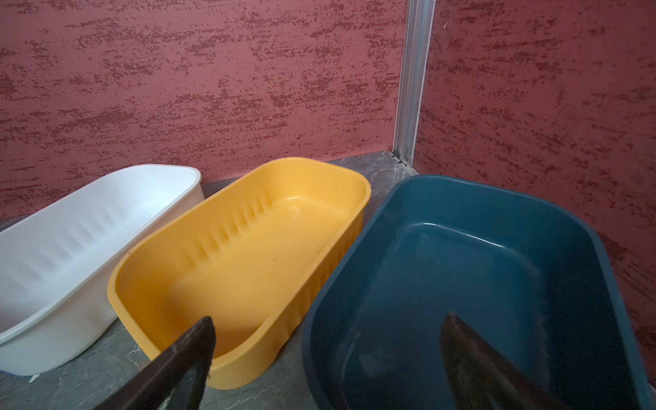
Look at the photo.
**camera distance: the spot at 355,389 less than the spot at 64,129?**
yes

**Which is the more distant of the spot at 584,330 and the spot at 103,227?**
the spot at 103,227

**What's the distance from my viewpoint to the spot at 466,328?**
8.1 centimeters

